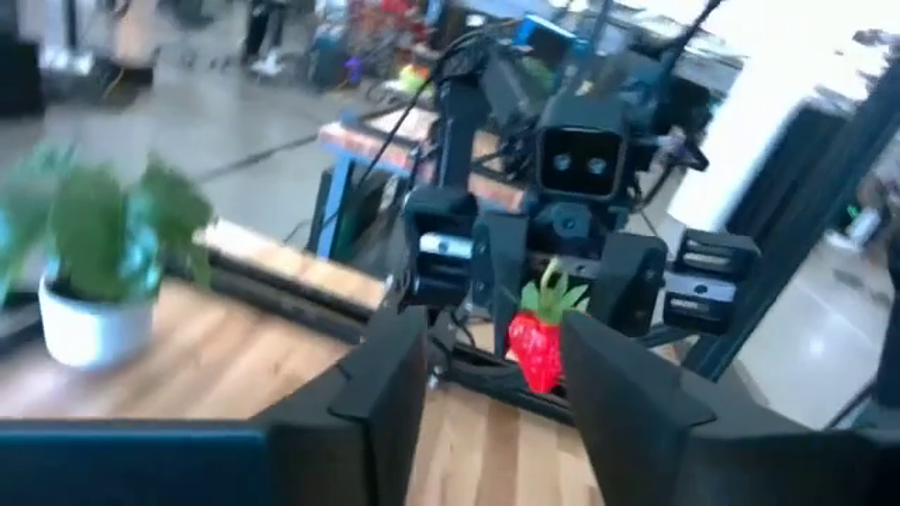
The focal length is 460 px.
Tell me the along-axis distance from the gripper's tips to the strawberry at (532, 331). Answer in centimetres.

7.6 cm

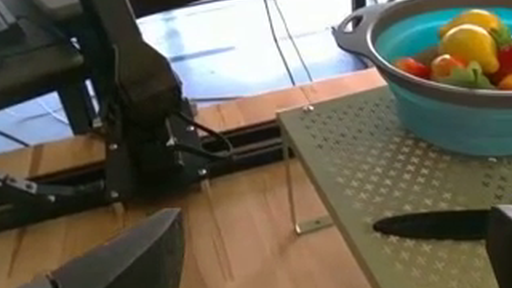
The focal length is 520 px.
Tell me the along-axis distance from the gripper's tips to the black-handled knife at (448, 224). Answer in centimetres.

21.0 cm

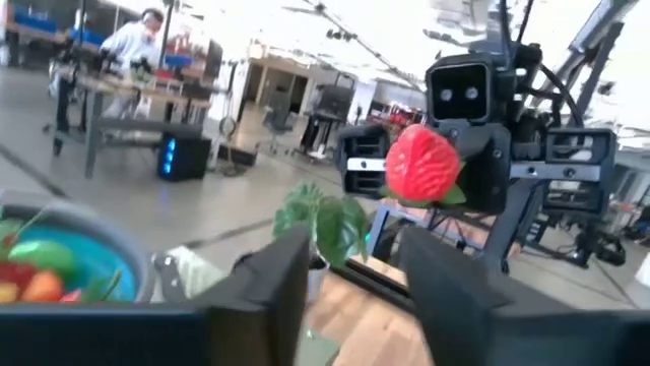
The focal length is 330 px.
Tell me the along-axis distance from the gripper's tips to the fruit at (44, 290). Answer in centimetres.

7.5 cm

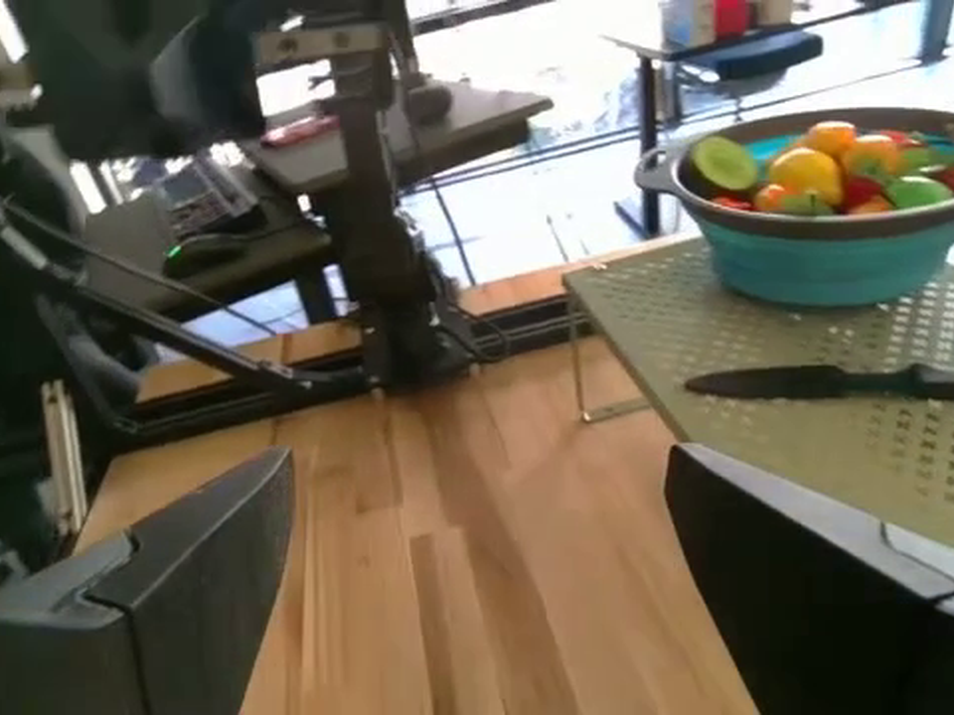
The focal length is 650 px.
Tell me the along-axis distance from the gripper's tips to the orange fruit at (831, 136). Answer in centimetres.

35.0 cm

